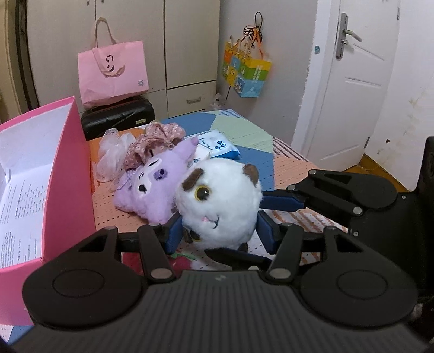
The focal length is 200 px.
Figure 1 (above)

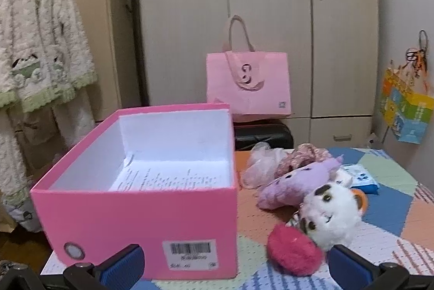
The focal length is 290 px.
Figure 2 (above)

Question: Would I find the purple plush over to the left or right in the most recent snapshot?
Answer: right

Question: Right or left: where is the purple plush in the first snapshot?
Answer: left

